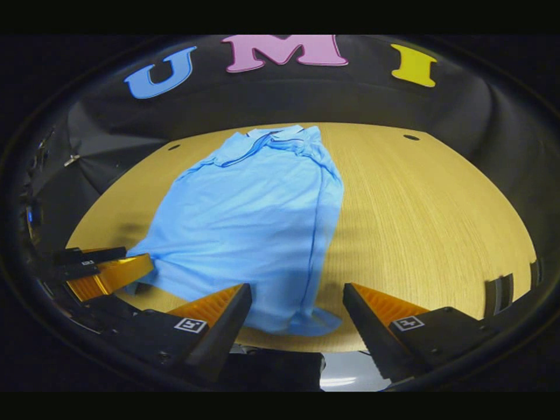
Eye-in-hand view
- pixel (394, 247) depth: 0.179 m
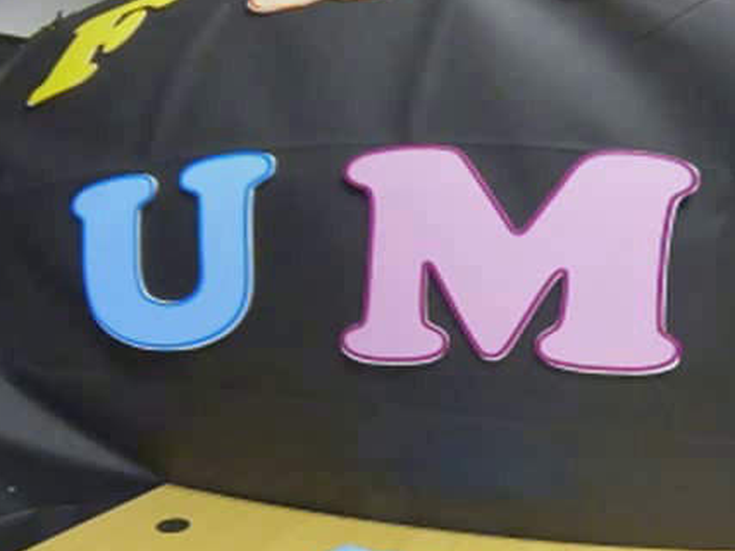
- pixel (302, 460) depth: 0.688 m
